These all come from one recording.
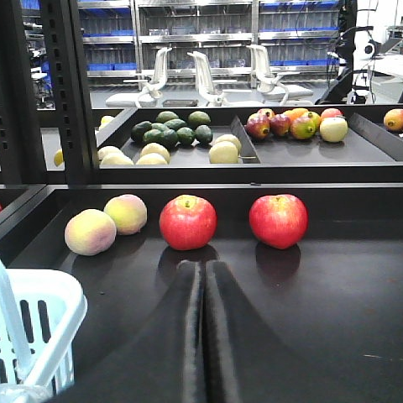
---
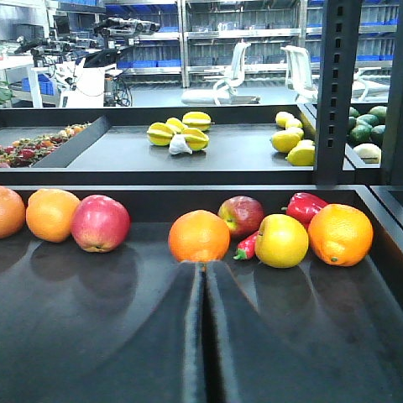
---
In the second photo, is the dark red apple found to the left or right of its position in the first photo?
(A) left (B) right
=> A
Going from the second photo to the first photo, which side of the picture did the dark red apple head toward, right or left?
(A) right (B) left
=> A
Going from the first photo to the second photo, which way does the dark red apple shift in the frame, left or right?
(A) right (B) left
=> B
